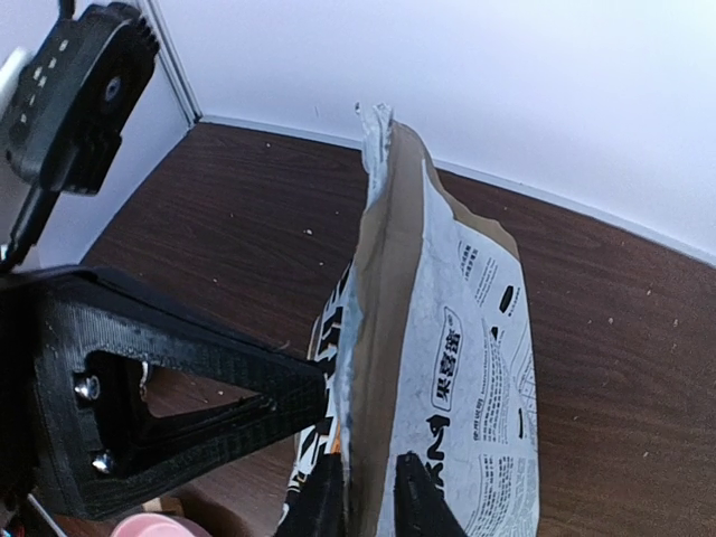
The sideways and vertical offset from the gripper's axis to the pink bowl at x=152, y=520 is 9 inches left and 10 inches down.
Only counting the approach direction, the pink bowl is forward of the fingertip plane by 4 inches.
